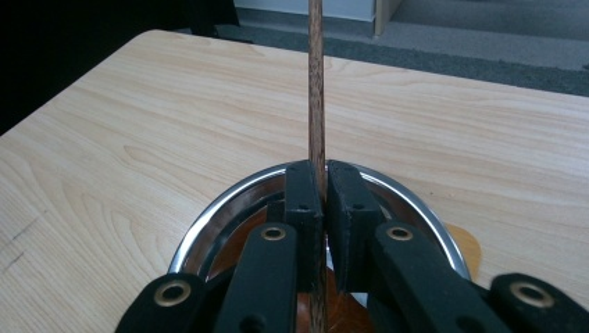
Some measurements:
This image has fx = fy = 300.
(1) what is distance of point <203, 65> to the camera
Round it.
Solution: roughly 35 cm
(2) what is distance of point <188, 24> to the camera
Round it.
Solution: roughly 142 cm
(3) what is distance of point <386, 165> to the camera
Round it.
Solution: roughly 22 cm
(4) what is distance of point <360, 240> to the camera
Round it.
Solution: roughly 8 cm
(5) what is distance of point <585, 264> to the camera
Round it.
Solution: roughly 16 cm
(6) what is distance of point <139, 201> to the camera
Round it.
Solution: roughly 24 cm
